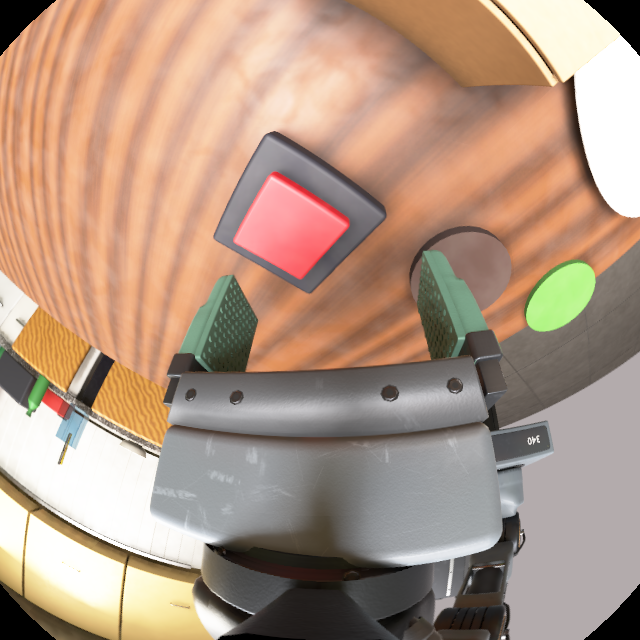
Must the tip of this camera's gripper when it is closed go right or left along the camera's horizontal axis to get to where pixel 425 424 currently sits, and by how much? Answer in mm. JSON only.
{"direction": "right", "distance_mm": 20}

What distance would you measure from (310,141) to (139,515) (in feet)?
6.672

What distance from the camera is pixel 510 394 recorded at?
188.4 centimetres

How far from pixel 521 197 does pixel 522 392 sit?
2665 millimetres

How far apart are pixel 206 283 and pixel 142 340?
23.7cm

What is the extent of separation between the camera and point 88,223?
0.187 meters

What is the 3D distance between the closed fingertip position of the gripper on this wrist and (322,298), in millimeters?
109

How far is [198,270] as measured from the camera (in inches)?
9.04

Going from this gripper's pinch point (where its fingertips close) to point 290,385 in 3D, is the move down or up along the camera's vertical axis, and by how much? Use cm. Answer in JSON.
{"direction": "down", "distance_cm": 3.5}

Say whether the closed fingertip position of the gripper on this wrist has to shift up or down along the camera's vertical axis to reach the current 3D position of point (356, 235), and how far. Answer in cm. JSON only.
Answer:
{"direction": "up", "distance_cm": 4.1}

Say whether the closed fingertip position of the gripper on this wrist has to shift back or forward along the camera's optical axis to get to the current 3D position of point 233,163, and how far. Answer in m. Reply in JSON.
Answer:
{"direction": "forward", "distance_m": 0.018}

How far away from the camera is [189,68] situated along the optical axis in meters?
0.090

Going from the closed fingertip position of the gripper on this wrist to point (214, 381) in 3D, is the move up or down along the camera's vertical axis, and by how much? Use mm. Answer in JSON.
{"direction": "down", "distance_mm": 36}

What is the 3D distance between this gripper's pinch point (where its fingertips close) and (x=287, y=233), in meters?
0.055

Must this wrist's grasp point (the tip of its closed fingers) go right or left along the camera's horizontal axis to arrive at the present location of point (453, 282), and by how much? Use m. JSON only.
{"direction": "right", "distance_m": 0.049}

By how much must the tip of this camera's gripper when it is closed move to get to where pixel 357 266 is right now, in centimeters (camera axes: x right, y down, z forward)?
(2.7, -2.9, 7.6)

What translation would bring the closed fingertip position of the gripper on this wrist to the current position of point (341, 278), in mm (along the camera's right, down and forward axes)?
(14, -20, 88)

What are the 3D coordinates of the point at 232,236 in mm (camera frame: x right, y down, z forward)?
(-66, -63, 174)

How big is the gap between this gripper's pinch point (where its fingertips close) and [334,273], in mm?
89

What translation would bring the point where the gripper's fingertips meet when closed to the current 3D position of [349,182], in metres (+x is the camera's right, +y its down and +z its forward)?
(0.014, -0.071, 0.012)
